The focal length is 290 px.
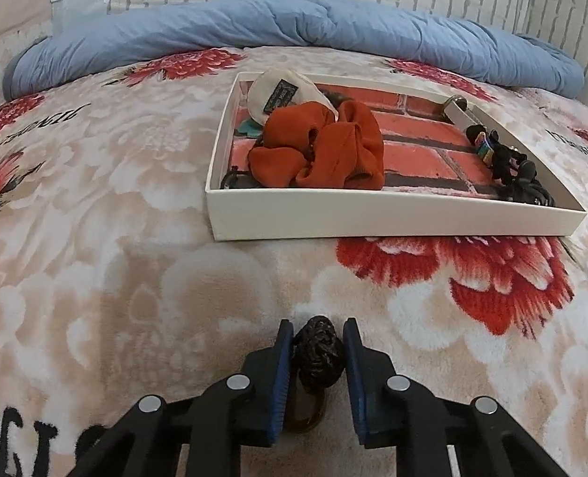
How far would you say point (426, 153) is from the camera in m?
0.254

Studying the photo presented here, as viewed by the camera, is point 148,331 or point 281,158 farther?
point 281,158

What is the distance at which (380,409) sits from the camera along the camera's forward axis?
6.5cm

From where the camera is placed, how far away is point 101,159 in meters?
0.224

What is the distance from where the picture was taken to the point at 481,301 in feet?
0.469

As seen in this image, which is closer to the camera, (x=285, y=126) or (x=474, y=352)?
(x=474, y=352)

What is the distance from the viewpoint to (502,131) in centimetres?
28.8

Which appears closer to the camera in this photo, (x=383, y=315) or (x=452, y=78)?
(x=383, y=315)

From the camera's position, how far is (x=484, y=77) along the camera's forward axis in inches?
25.29

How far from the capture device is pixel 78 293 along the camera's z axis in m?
0.130

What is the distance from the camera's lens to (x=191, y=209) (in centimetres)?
17.9

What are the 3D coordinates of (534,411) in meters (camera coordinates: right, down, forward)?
(0.125, 0.090, 0.092)

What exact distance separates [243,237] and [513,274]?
0.181m

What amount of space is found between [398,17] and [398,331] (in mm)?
866

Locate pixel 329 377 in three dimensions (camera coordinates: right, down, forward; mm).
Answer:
(13, 53, 102)

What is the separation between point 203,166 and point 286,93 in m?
0.090

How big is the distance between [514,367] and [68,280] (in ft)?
0.857
